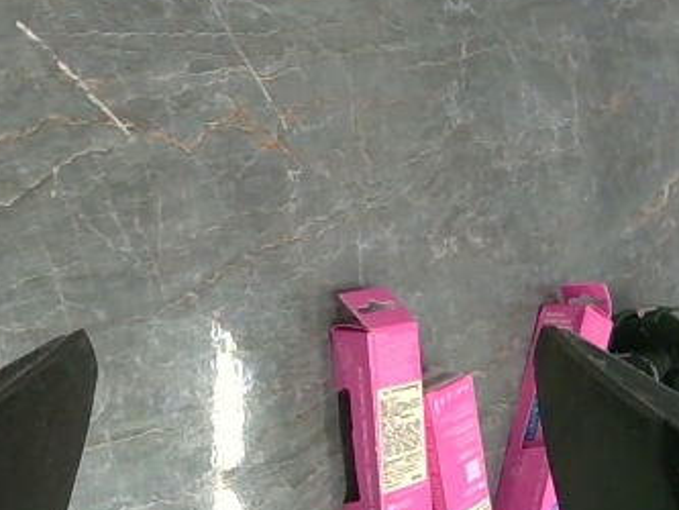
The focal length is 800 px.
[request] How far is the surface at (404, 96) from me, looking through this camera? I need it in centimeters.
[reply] Approximately 47.4 centimeters.
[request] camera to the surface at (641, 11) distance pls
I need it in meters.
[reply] Approximately 0.685 meters.
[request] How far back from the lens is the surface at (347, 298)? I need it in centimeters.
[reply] Approximately 42.1 centimeters.
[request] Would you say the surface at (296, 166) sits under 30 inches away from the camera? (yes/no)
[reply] Yes.
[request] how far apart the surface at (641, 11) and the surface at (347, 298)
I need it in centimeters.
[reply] Approximately 43.3 centimeters.
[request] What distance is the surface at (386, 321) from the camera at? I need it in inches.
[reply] Approximately 16.4 inches.
